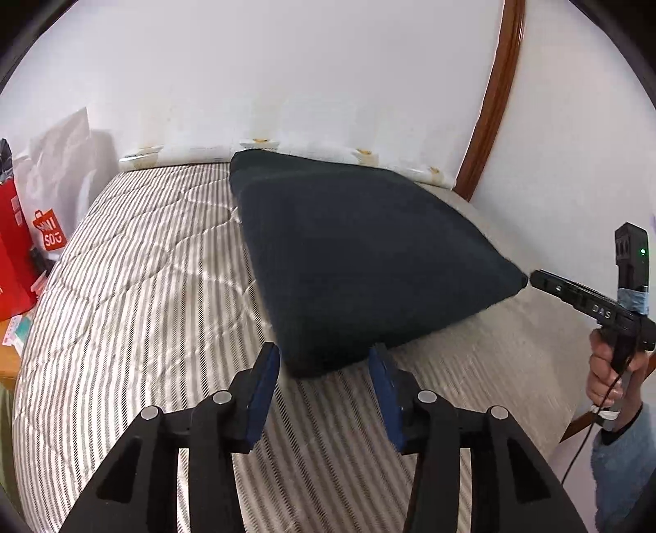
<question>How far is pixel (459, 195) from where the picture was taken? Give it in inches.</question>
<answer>about 29 in</answer>
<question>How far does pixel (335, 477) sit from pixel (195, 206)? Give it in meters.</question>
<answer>about 0.34 m</answer>
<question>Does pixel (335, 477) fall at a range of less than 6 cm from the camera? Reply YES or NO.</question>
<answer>NO</answer>
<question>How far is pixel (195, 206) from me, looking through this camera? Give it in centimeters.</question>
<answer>about 31 cm</answer>
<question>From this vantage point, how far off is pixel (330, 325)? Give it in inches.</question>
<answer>about 6 in</answer>
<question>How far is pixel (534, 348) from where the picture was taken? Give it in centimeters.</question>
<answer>about 24 cm</answer>
